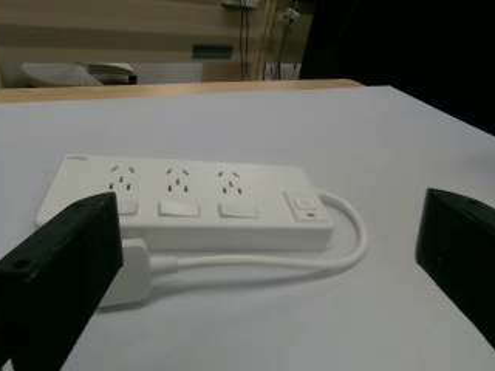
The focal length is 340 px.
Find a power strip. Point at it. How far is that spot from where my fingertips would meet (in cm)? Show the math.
Where the fingertips would meet: pixel (262, 208), depth ≈ 11.4 cm
Power strip: pixel (195, 204), depth ≈ 25.2 cm
Ahead = object depth - fingertip depth = 25.2 - 11.4 = 13.8 cm
Right of the fingertips ≈ -3.8 cm
Down from the fingertips ≈ 0.7 cm
Straight-line distance = sqrt(ahead^2 + right^2 + down^2) = sqrt(13.8^2 + (-3.8)^2 + 0.7^2) = 14.3 cm
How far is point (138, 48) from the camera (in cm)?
145.8
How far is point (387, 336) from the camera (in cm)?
21.7
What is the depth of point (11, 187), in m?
0.271
